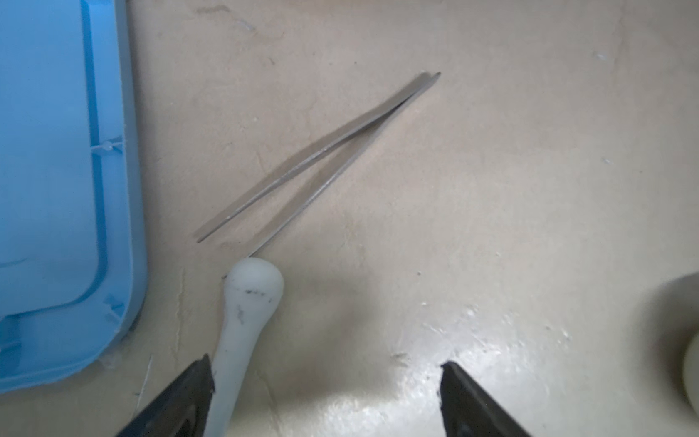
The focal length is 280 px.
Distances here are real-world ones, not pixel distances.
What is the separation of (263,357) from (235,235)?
0.182 feet

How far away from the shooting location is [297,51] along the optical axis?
0.143 meters

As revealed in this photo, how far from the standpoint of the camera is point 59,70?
12.4 cm

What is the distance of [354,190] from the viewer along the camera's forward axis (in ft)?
0.461

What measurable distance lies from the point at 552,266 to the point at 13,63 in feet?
0.923

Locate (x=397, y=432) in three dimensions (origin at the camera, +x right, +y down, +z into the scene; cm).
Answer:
(2.2, 9.3, 13.3)

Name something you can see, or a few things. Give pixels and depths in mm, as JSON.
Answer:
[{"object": "white pestle", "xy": [244, 315], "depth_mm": 109}, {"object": "thin tweezers", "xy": [343, 135], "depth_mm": 142}, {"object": "blue lid", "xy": [28, 150], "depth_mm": 119}, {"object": "beige desk", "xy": [503, 194], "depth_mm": 149}]

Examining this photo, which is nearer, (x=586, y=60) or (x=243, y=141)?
(x=243, y=141)

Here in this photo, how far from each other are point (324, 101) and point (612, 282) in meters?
0.167

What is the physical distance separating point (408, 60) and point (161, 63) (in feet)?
0.417

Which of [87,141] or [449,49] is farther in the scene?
[449,49]

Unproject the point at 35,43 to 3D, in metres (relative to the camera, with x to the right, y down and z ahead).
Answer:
(-0.155, -0.081, 0.123)

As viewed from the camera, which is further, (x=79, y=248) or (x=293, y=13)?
(x=293, y=13)

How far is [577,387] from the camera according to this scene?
0.144 metres

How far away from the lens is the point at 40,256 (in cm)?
11.6

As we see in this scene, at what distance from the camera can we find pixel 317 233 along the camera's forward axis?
0.448 feet

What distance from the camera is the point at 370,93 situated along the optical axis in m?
0.146

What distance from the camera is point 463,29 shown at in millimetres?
155
